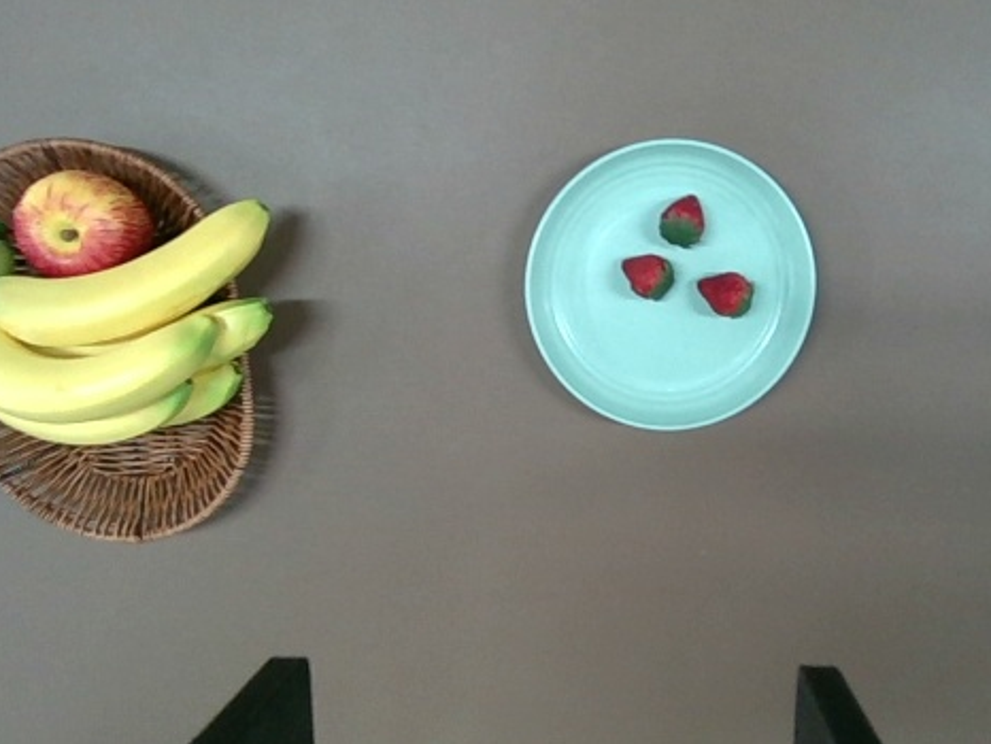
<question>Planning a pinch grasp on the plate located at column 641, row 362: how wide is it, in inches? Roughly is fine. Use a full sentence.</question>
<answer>The width across the plate located at column 641, row 362 works out to 8 in.</answer>
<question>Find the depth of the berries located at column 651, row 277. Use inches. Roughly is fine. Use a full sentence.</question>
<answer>The z-distance from the camera to the berries located at column 651, row 277 is 22 in.</answer>
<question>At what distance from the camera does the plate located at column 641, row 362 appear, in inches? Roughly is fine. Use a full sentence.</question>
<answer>The plate located at column 641, row 362 sits 23 in from the camera.</answer>
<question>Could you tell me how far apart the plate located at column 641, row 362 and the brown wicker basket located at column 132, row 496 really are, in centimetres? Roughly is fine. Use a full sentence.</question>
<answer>The Euclidean distance from the plate located at column 641, row 362 to the brown wicker basket located at column 132, row 496 measures 39 cm.</answer>
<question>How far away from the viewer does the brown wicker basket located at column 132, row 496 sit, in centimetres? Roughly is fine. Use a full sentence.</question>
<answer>From the lens, the brown wicker basket located at column 132, row 496 is about 60 cm away.</answer>
